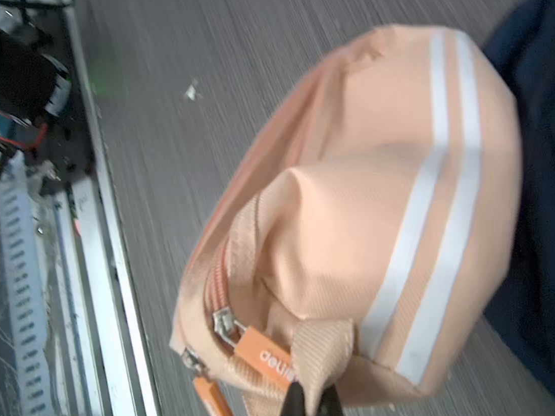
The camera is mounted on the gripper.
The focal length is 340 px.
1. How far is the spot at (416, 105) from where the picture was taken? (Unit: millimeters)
About 155 mm.
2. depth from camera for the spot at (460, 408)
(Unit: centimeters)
The spot at (460, 408) sits about 21.0 cm away.
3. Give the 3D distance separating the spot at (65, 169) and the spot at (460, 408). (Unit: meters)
About 0.398 m.
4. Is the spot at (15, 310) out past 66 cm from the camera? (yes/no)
no
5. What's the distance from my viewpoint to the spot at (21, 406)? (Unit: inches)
It's 13.2 in away.
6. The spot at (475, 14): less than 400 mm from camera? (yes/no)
yes
